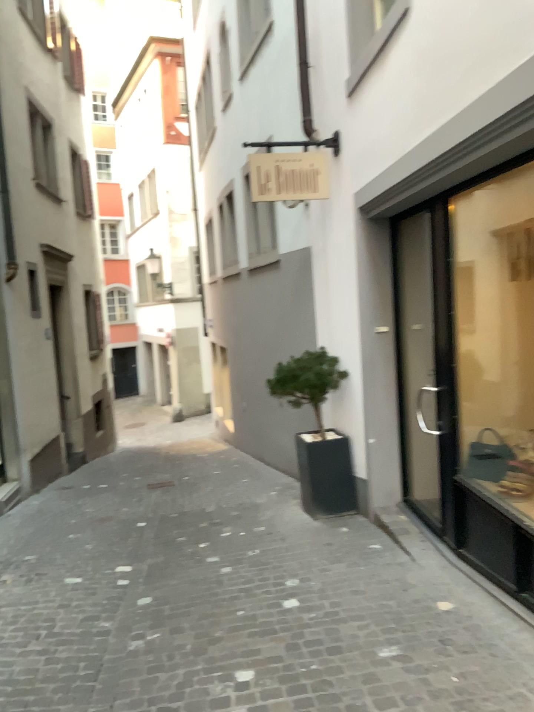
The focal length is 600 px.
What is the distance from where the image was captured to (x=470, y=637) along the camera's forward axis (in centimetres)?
274

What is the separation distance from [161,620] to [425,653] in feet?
4.70

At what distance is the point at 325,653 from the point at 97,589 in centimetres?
169

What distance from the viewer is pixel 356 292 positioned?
4.79m

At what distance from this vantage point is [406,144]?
3807mm

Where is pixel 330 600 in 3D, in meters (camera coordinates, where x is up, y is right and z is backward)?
(-1.39, 0.36, -3.29)

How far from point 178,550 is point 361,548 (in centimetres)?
136

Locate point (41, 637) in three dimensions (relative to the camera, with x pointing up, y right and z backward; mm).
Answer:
(-1505, -1168, -3111)

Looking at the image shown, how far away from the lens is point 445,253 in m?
3.67

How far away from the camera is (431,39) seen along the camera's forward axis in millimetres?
3367

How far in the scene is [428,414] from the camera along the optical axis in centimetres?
469

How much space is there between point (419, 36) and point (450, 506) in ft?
9.82

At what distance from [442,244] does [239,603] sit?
2.46 metres

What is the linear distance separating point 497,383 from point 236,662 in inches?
87.6

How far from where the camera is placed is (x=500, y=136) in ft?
9.31

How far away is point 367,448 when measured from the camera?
16.0ft

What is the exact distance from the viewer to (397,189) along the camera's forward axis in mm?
4168

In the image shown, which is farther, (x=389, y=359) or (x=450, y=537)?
(x=389, y=359)

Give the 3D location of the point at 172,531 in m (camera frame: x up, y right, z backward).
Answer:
(-1.53, -0.78, -4.98)
